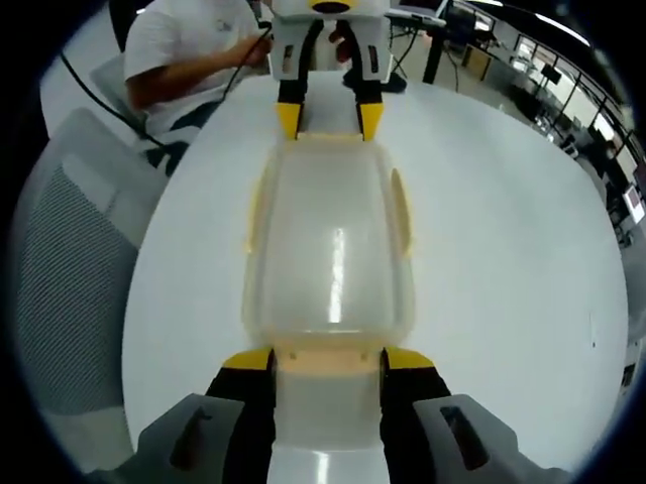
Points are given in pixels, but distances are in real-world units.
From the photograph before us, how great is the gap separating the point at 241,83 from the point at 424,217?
39.6cm

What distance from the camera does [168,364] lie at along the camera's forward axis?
0.369 ft

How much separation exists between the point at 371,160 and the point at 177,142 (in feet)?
1.390

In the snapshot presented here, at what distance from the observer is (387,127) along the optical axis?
213 mm

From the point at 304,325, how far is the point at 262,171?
0.138 meters

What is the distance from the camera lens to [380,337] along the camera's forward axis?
12.5cm

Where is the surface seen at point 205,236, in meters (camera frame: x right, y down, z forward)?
(-0.099, -0.010, 0.155)

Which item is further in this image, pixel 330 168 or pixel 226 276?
pixel 330 168

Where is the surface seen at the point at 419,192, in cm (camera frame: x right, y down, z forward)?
(8.3, -5.0, 17.3)

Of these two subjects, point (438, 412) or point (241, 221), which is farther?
point (241, 221)

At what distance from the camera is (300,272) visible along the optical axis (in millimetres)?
144

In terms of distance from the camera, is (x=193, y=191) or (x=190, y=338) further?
(x=193, y=191)

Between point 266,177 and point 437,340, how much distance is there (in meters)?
0.188

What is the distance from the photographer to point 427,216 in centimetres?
16.2

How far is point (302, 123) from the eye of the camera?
8.43 inches

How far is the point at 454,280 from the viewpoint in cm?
14.0

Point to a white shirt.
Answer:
[188,45]

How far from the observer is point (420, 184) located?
0.579 ft
